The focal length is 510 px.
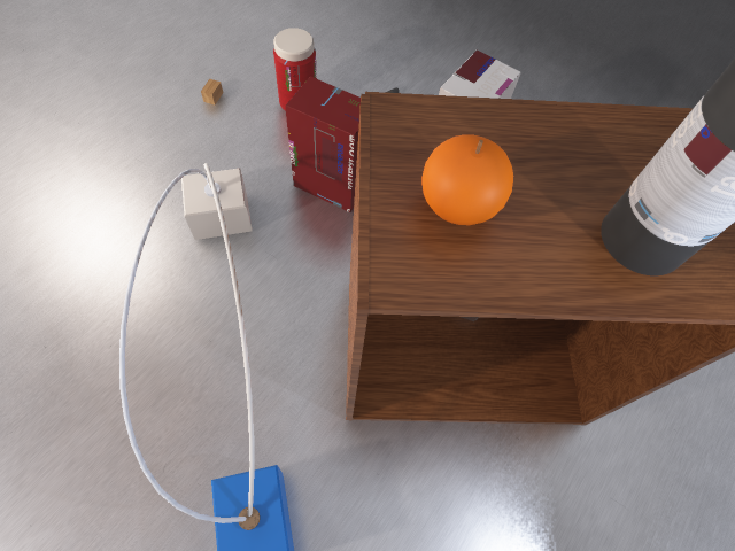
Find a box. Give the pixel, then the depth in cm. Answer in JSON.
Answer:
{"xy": [324, 141], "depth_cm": 65.0}

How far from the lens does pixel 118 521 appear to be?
0.55 metres

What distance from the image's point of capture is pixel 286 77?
0.77m

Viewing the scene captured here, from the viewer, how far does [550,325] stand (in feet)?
2.23

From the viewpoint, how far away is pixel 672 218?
306 mm

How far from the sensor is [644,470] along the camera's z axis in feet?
1.99

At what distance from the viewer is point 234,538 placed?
484mm

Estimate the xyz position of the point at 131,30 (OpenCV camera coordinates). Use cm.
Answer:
(-41.7, -43.3, 90.9)

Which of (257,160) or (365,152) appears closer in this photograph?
(365,152)

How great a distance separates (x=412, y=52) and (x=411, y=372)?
597 mm

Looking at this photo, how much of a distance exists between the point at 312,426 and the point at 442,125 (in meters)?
0.38

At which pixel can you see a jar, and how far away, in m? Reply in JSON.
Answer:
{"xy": [293, 62], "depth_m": 0.746}

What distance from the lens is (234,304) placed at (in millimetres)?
674

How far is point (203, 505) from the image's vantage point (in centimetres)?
56.1

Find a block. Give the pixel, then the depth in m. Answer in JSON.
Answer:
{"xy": [211, 92], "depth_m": 0.820}

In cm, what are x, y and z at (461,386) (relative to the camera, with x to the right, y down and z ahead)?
(11.5, 13.6, 63.3)

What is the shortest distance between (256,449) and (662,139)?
1.675 ft

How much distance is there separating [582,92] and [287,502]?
81.1 cm

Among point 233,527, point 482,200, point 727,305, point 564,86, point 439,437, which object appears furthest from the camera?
point 564,86

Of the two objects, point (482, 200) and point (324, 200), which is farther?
point (324, 200)
